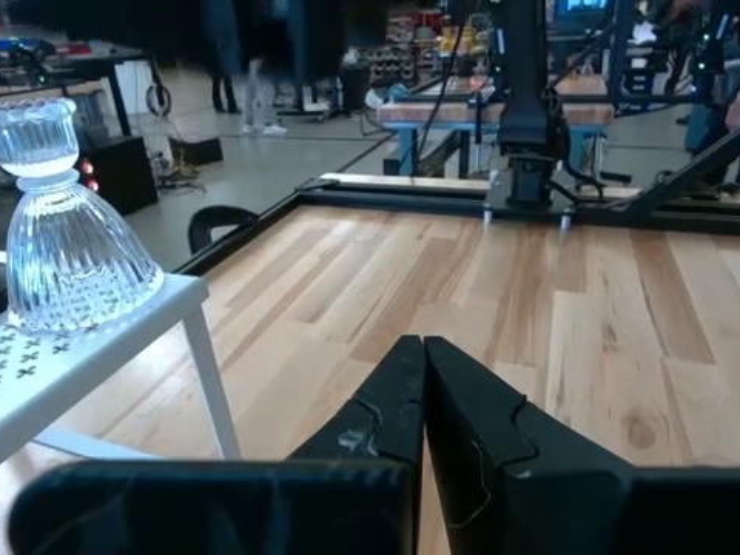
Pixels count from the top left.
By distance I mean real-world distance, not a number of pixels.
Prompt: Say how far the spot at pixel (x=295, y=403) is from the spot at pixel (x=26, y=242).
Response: 0.240m

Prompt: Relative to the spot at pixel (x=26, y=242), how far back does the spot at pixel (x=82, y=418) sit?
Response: 0.186m

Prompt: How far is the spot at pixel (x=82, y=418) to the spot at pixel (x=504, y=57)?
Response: 0.590m

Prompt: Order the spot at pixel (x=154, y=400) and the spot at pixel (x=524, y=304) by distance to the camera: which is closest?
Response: the spot at pixel (x=154, y=400)

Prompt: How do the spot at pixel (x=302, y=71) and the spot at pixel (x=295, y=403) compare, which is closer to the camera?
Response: the spot at pixel (x=302, y=71)

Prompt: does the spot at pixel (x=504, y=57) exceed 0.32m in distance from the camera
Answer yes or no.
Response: yes

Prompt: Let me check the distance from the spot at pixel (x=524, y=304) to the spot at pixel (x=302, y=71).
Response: 0.392m

